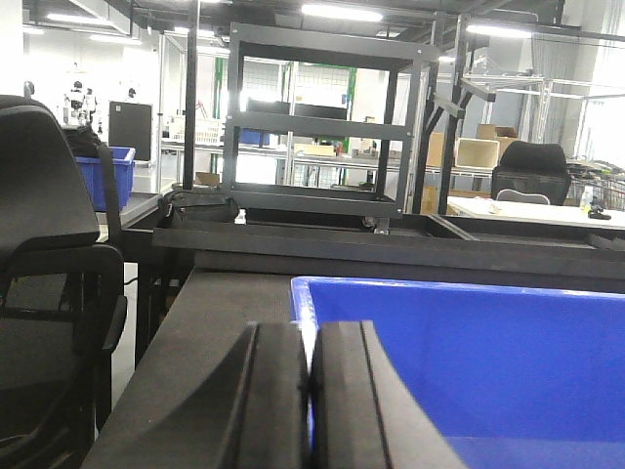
Query: I need to know if the surface at [356, 306] is closer than 10 inches to the camera.
Result: no
Query: Give me the range from the camera to the surface at [507, 211]. (Unit: inches) Digits only.
Result: 103.7
Query: distance the surface at [507, 211] and the surface at [418, 449]
(Unit: inches) Digits only.
Result: 110.0
Query: Which one is deeper in the image, the surface at [366, 362] or the surface at [254, 36]?
Result: surface at [254, 36]
Query: How far does the camera sit from the surface at [418, 449] in inches? Digits only.
Result: 2.7
Query: Would you say the surface at [514, 360] sits under 28 inches away from the camera?
Result: yes
